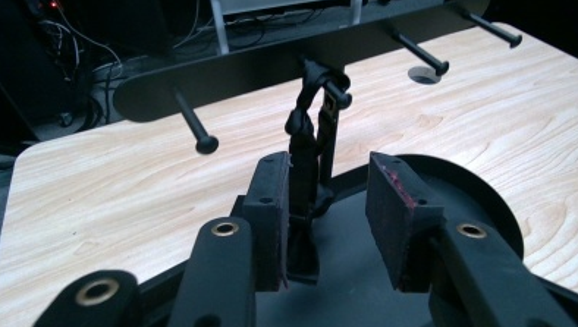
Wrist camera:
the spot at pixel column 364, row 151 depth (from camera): 37 centimeters.
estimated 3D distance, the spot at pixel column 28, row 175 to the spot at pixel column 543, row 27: 138 centimeters.
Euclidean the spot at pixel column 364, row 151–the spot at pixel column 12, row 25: 129 centimeters.
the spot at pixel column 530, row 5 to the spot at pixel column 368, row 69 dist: 99 centimeters.
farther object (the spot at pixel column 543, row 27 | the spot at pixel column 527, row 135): The spot at pixel column 543, row 27.
